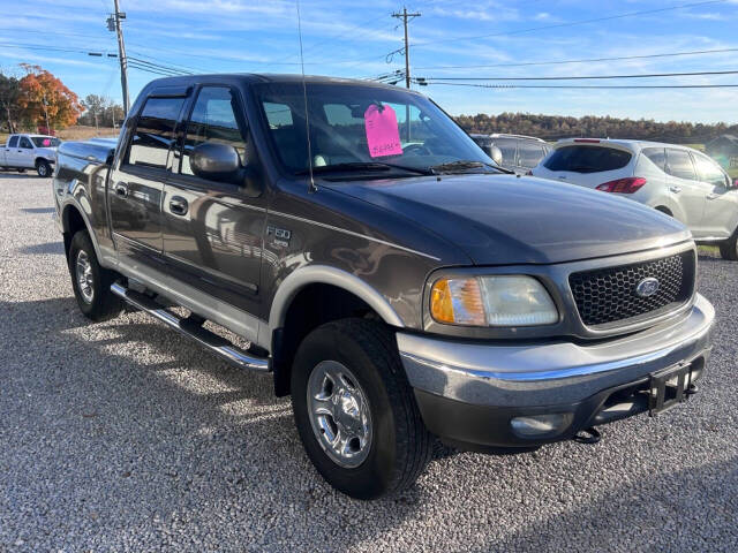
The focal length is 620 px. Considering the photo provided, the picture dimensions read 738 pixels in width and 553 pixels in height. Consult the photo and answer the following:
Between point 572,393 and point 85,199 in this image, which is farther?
point 85,199

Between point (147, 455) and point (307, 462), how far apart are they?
85 cm

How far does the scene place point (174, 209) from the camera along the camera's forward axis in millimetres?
3814

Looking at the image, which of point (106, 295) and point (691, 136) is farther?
point (691, 136)

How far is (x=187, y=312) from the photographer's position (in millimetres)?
5773

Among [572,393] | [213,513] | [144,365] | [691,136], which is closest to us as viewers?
[572,393]

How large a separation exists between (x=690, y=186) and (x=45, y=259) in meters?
8.92

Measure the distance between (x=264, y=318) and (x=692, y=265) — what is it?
2.13 meters

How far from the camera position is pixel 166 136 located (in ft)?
13.5

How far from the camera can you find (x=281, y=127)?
11.0 feet

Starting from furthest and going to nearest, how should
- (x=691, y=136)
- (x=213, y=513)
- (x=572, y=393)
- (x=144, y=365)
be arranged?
(x=691, y=136) → (x=144, y=365) → (x=213, y=513) → (x=572, y=393)

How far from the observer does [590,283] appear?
2482mm

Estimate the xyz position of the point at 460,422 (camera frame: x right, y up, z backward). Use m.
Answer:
(0.35, -0.56, -2.37)

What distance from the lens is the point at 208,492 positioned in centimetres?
296

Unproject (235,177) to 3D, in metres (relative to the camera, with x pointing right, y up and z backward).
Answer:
(-0.70, 0.52, -3.26)

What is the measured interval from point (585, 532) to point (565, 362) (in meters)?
0.90

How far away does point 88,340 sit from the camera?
16.8 ft

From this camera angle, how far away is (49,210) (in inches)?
547

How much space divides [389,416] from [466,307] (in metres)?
0.56

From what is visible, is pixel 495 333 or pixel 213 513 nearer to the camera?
pixel 495 333

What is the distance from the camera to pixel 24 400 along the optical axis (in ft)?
13.0

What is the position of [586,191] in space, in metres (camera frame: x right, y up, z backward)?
(1.17, 0.46, -3.35)

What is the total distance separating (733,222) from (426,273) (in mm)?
8839
